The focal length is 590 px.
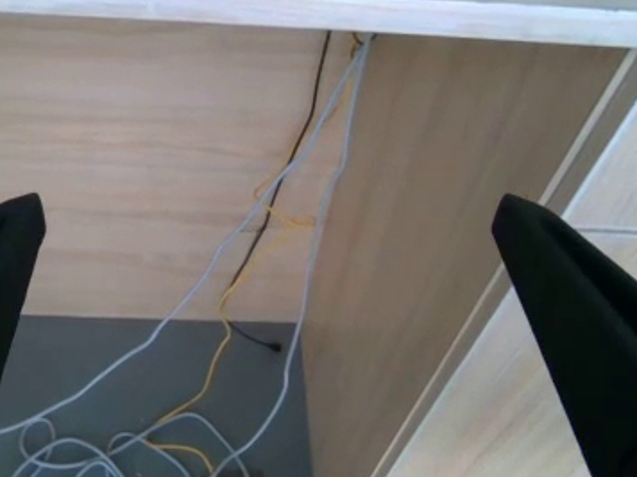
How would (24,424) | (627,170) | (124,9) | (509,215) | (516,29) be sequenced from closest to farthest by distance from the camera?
(509,215) → (124,9) → (516,29) → (627,170) → (24,424)

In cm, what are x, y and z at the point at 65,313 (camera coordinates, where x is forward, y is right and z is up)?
(120.2, -53.7, -16.1)

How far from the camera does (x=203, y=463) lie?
1067 millimetres

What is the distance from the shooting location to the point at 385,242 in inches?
28.55

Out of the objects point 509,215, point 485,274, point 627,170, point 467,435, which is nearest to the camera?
point 509,215

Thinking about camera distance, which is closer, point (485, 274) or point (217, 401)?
point (485, 274)

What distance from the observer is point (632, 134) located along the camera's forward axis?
1.158 feet

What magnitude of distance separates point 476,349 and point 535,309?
0.39 meters

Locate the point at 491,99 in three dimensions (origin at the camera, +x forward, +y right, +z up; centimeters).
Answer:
(48.2, 12.8, 10.6)

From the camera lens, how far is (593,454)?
0.11 metres

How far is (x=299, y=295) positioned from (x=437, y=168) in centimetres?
67.5

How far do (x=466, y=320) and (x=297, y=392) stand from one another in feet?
2.43

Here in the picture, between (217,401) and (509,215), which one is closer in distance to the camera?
(509,215)

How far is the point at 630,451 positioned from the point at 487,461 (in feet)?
2.10

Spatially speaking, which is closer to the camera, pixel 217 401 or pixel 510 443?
pixel 510 443

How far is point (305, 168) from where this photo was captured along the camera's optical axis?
97.4 cm

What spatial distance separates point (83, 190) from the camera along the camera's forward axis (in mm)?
975

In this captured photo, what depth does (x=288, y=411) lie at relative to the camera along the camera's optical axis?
1.15 meters

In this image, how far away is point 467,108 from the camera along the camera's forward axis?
1.712ft

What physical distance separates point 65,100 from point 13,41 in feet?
0.36

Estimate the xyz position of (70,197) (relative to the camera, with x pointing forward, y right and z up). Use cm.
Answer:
(98.5, -43.0, 7.0)

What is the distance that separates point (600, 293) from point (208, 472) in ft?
3.48

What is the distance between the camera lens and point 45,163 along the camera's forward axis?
0.93 metres
